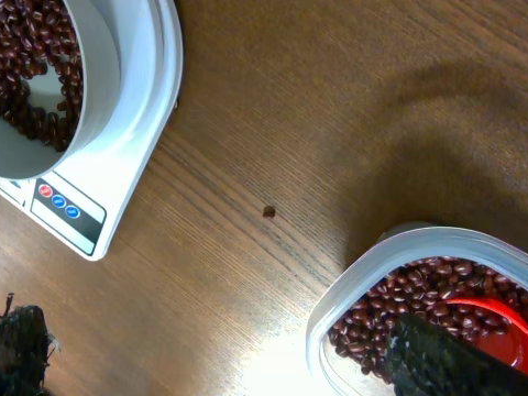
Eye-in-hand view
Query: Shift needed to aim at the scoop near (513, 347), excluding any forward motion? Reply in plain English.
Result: To aim the arm at the scoop near (513, 347), jog it 14.4 cm right and 7.0 cm down.
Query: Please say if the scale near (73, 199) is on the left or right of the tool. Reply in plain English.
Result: With the gripper as reference, the scale near (73, 199) sits to the left.
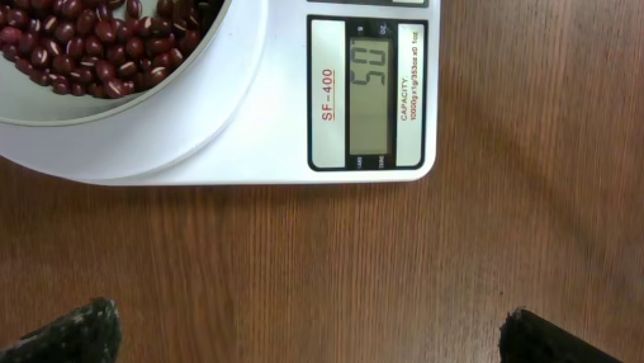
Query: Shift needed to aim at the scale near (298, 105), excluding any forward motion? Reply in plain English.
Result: To aim the arm at the scale near (298, 105), jog it 0.8 cm left and 2.3 cm up.
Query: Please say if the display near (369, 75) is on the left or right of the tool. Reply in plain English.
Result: With the gripper as reference, the display near (369, 75) sits to the right.
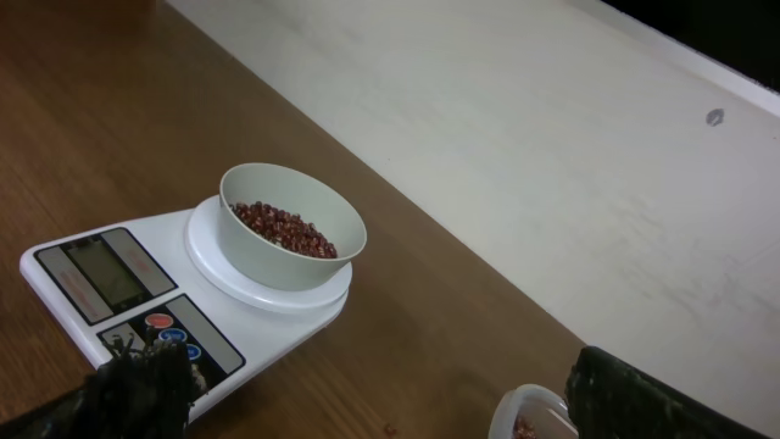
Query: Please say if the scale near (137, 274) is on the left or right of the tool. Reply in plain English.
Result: With the gripper as reference, the scale near (137, 274) sits to the left.
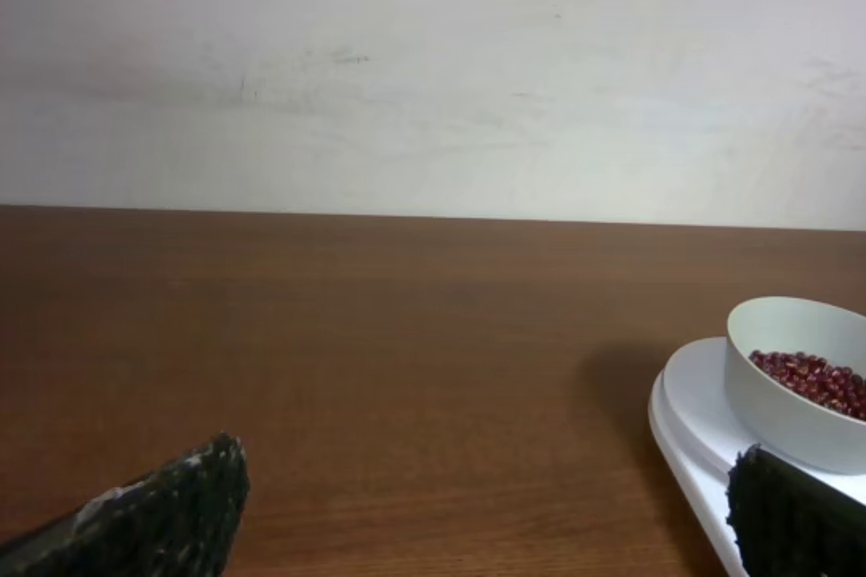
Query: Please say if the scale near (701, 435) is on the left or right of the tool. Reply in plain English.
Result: With the gripper as reference, the scale near (701, 435) sits to the right.
